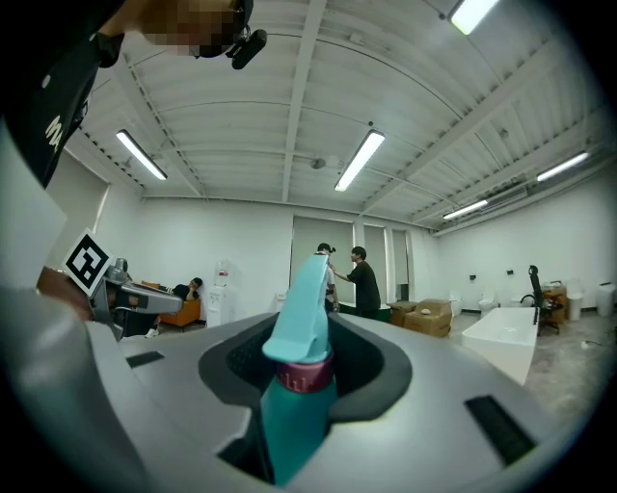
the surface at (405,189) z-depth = 250 centimetres.
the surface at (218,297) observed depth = 214 centimetres.
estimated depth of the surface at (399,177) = 200 centimetres.
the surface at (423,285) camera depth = 343 centimetres.
